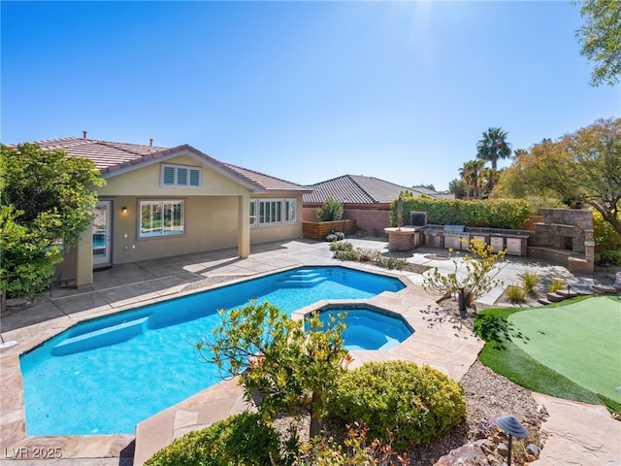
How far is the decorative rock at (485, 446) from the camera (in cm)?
393.6
